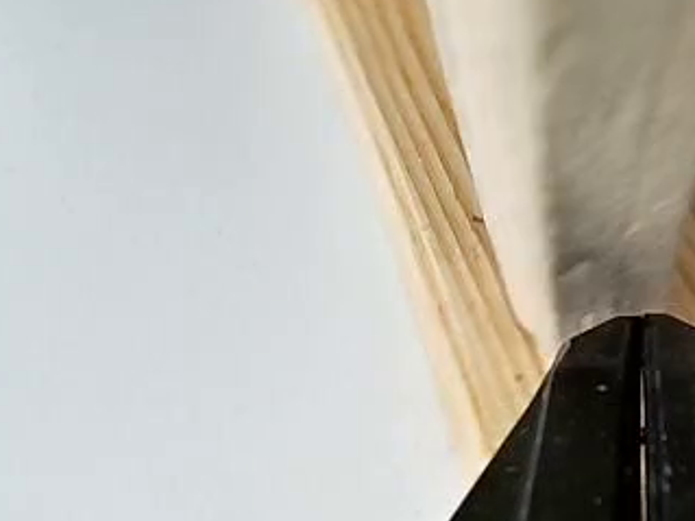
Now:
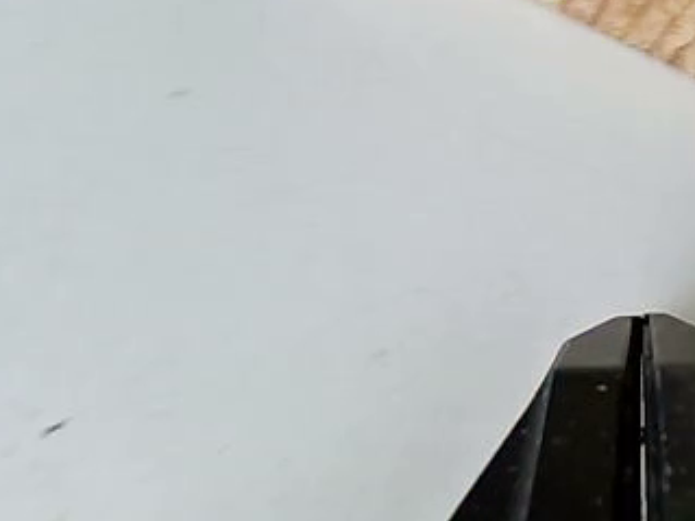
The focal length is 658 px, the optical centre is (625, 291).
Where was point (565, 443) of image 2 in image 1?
on the gripper
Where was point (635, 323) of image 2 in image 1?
on the gripper
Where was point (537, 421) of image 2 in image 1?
on the gripper
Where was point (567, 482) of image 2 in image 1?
on the gripper
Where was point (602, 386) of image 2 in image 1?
on the gripper
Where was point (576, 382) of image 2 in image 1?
on the gripper
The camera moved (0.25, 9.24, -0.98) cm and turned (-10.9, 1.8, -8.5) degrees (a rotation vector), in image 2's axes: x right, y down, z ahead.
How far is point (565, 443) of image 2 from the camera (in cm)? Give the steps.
Same point in image 1: it moves with the camera, so can't triangulate
Estimated depth ≈ 6.9 cm
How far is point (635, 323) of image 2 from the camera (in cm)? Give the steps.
Same point in image 1: it moves with the camera, so can't triangulate
Estimated depth ≈ 9.6 cm
